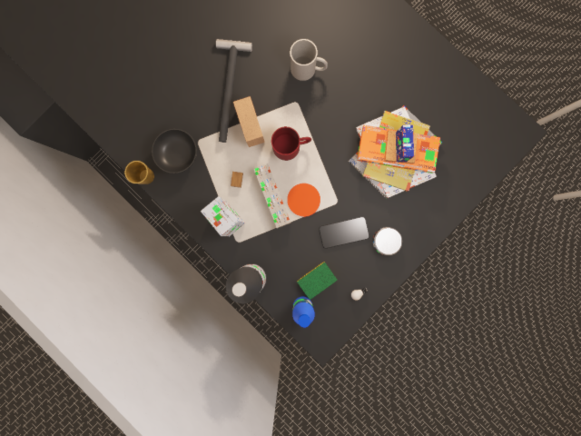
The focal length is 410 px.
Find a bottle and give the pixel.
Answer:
(303,312)

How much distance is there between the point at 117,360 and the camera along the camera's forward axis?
868mm

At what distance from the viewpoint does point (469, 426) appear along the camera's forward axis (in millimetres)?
1956

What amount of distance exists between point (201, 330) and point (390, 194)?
779 mm

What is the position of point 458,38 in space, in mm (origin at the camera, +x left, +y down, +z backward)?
(-850, -905, -2060)

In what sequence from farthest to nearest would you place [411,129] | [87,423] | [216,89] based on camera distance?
[87,423]
[216,89]
[411,129]

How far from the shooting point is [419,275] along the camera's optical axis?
199.8 cm

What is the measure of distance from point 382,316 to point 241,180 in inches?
44.01

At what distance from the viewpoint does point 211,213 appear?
44.33 inches

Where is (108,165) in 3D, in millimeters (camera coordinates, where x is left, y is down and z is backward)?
(913, -262, -2046)

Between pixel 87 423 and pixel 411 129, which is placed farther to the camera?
pixel 87 423

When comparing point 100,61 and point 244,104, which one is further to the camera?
point 100,61

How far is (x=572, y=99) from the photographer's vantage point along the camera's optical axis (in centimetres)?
203.7

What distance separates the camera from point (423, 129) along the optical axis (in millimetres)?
1236

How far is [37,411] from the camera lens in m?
1.984

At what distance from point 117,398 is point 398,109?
1.060 meters

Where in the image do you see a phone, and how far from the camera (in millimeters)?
[344,232], 1259 millimeters

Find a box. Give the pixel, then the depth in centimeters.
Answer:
[405,143], 110.8 centimeters

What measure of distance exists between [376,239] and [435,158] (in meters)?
0.295

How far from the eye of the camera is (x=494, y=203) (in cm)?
201.3
